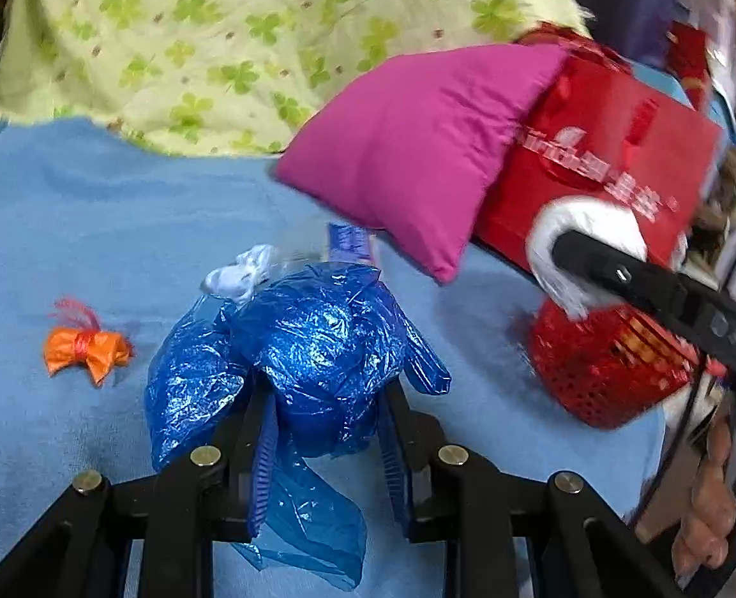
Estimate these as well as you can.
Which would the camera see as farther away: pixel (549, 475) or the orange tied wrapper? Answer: pixel (549, 475)
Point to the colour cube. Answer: can't see any colour cube
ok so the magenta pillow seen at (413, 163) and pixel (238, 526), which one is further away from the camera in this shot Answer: the magenta pillow seen at (413, 163)
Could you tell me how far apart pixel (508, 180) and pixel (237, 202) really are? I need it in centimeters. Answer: 38.9 cm
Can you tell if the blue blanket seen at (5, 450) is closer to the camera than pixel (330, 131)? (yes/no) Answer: yes
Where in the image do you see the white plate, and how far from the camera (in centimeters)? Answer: can't see any white plate
